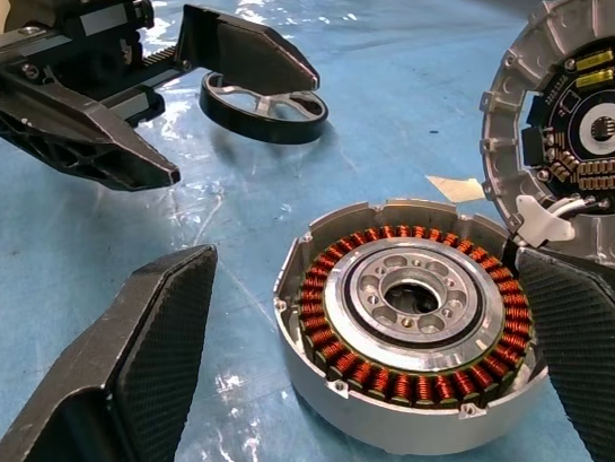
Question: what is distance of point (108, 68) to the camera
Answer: Close to 18.6 cm.

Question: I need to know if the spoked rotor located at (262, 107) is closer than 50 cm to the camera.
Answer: yes

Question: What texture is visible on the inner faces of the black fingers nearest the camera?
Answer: The inner faces have a fine, ridged texture.

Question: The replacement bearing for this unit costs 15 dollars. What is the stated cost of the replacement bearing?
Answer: The replacement bearing costs 15 dollars.

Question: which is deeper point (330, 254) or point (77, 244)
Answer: Point (77, 244) is further.

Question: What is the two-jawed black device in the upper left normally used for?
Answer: Gripping and holding objects

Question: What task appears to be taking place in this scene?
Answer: Robotic grippers appear to be assembling or disassembling an electric motor.

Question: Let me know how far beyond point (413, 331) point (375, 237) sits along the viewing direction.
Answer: Something like 3.4 cm.

